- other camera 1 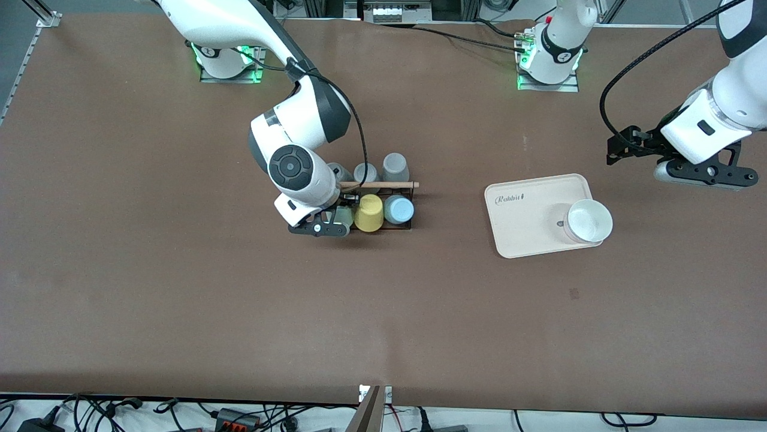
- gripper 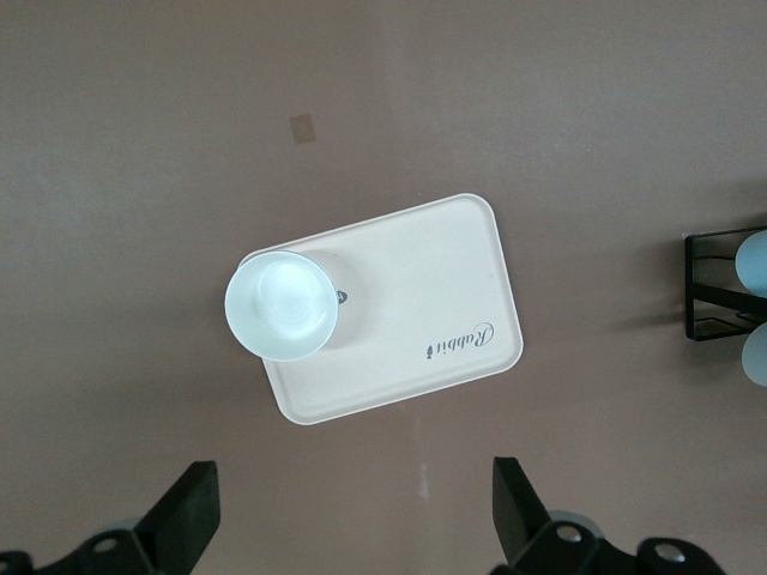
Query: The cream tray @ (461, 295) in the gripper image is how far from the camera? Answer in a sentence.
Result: The cream tray @ (461, 295) in the gripper image has a depth from the camera of 554 mm.
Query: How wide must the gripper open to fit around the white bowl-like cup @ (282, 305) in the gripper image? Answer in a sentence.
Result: The width across the white bowl-like cup @ (282, 305) in the gripper image works out to 121 mm.
